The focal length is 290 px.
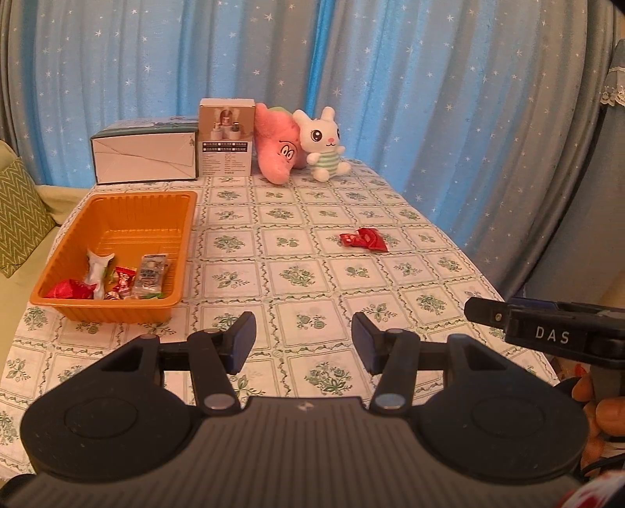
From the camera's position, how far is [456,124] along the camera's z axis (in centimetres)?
85.6

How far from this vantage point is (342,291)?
43.0 cm

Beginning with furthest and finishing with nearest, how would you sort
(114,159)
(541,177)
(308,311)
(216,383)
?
1. (541,177)
2. (114,159)
3. (308,311)
4. (216,383)

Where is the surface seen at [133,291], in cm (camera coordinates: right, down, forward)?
(-22.8, 6.0, 33.9)

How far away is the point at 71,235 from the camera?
13.47 inches

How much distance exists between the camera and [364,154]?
0.992 m

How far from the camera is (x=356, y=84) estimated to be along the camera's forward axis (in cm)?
79.3

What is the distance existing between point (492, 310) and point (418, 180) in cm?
95.6

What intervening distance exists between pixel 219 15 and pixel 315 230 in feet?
2.488

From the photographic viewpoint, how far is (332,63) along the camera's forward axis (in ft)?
2.460

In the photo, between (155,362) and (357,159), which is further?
(357,159)

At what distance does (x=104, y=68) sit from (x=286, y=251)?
0.996 metres

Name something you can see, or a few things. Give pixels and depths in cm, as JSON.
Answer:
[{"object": "pink plush star", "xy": [279, 146], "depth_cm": 69.3}, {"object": "orange tray", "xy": [78, 250], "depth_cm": 35.7}, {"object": "upright product box", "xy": [226, 139], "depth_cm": 64.5}, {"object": "white flat box", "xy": [144, 156], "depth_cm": 58.9}, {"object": "white plush rabbit", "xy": [322, 142], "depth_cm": 68.3}]

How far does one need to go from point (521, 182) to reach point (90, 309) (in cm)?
140.2

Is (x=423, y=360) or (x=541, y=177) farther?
(x=541, y=177)

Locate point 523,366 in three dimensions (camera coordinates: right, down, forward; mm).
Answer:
(341, 187, 332)

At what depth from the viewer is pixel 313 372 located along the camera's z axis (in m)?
0.315

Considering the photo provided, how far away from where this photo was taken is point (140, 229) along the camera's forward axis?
18.74 inches
